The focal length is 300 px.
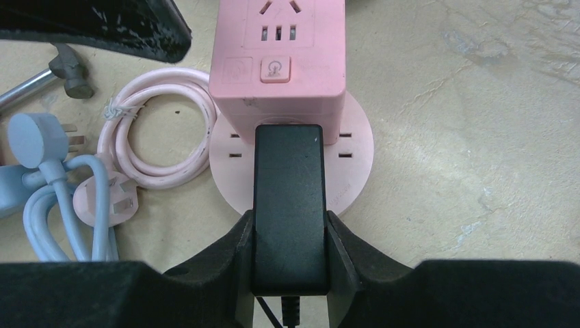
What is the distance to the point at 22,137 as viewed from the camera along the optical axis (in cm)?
18.7

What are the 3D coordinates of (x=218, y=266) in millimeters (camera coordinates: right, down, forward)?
(-21, 26, 80)

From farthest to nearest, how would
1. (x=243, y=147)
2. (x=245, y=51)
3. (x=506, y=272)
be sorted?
(x=243, y=147) → (x=245, y=51) → (x=506, y=272)

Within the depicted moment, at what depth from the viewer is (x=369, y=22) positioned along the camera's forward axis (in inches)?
8.80

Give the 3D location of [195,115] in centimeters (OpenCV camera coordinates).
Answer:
(-7.6, -4.0, 22.6)

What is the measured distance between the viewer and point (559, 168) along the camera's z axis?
0.187m

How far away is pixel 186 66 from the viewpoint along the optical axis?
23.6cm

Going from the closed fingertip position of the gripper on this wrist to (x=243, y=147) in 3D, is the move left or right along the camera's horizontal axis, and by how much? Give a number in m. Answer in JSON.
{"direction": "left", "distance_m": 0.029}

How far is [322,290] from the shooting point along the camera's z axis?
4.36 inches

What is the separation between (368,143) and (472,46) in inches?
4.53

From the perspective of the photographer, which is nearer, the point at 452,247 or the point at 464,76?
the point at 452,247

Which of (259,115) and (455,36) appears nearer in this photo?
(259,115)

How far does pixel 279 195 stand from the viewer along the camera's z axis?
0.120 meters

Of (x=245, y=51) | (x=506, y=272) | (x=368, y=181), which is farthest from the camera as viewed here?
(x=368, y=181)

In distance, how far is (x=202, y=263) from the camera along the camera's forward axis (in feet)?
0.269

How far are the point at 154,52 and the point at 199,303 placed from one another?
0.265 feet

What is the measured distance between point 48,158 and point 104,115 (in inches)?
1.88

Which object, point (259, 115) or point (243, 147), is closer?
point (259, 115)

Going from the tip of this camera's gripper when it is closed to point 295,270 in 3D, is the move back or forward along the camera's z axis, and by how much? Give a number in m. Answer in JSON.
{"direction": "back", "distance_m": 0.037}

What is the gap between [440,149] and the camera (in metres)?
0.199

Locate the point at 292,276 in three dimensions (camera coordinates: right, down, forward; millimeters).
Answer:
(-1, 40, 111)

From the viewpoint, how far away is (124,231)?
21.5 centimetres

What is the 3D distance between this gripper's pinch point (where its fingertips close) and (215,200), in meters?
0.084

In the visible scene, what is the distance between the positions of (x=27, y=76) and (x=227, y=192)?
0.747 ft

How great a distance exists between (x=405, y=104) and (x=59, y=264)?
0.690ft

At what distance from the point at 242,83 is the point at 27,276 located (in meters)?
0.104

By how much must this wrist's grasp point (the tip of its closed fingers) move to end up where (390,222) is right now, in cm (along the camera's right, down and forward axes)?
(6.4, 0.9, 4.6)
